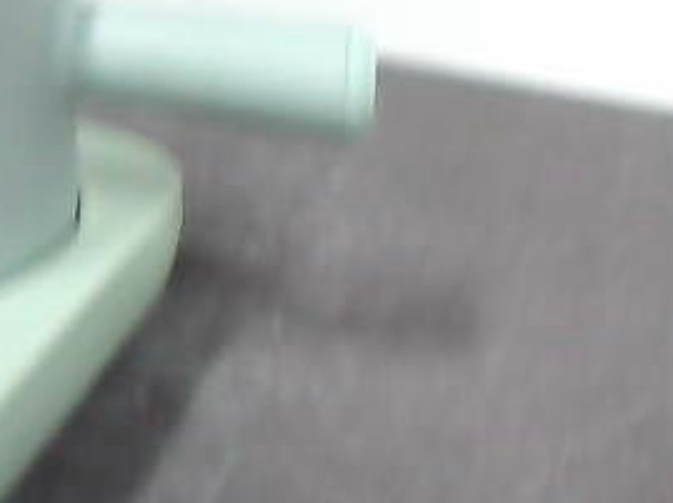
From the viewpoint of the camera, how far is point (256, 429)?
0.364 meters

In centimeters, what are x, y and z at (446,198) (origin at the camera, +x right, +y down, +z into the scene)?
(5.2, -2.5, 54.2)

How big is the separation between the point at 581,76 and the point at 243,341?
0.370 m

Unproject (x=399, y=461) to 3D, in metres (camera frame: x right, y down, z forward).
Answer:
(0.019, 0.066, 0.354)

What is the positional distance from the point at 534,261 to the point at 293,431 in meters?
0.170

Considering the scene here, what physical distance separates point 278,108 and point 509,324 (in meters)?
0.156

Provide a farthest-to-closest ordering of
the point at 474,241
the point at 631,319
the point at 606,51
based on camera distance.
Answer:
the point at 606,51 → the point at 474,241 → the point at 631,319

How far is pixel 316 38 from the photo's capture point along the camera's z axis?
0.326m

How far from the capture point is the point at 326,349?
412 millimetres

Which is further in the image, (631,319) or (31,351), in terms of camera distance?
(631,319)

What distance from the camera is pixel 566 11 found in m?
0.688

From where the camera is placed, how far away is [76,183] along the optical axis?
1.154 ft

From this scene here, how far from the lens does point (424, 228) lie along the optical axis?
51.1cm

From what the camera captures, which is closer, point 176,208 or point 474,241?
point 176,208

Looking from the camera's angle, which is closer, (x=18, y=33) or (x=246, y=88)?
(x=18, y=33)

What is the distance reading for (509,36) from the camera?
0.702 meters

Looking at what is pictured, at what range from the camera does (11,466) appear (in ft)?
0.939

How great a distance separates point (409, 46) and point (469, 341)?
1.094ft

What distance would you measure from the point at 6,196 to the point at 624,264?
0.281 m

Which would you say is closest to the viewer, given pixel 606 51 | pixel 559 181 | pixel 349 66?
pixel 349 66

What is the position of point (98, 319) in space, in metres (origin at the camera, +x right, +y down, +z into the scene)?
(-0.065, 0.019, 0.329)

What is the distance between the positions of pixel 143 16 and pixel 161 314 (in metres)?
0.127

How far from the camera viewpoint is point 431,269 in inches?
18.73
